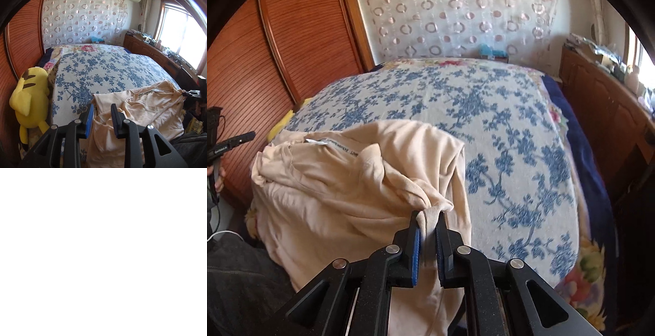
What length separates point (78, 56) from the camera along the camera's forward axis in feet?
1.275

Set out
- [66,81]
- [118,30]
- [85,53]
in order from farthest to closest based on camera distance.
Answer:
[118,30], [85,53], [66,81]

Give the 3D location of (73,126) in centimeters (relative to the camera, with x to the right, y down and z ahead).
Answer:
(-2.9, 4.0, 6.6)

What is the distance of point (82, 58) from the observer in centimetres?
37.8

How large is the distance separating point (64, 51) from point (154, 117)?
3.977 ft

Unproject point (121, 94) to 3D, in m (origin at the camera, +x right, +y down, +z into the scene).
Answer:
(0.055, 0.025, 0.223)

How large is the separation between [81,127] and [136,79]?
0.998 feet

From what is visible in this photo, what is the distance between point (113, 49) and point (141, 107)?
1342mm

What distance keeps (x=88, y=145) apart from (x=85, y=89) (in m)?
0.159

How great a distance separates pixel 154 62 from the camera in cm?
53.0

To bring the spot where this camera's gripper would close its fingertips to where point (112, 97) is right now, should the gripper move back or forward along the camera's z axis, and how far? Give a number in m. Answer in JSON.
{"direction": "forward", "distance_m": 0.077}

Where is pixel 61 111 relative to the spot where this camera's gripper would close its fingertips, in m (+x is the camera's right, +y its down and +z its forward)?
(-0.104, 0.030, 0.045)

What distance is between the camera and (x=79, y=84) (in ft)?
0.827

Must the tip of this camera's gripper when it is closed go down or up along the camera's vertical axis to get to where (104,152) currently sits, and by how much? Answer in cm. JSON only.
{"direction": "down", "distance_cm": 8.5}

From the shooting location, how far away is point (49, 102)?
391 mm

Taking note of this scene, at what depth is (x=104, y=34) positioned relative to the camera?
1841 millimetres

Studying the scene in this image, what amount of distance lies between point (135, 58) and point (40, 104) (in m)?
0.623

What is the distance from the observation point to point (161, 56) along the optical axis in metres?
1.158

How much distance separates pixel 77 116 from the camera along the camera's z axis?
176mm

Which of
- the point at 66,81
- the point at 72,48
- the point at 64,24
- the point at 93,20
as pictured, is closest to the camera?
the point at 66,81

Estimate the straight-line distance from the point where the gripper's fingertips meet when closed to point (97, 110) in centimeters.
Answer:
5.6

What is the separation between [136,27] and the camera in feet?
6.128

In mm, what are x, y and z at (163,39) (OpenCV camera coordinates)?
(1566, -1207, 1336)

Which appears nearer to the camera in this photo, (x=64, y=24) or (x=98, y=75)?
(x=98, y=75)

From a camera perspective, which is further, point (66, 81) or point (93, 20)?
point (93, 20)

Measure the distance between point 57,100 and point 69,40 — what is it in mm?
2051

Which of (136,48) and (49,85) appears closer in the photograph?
(49,85)
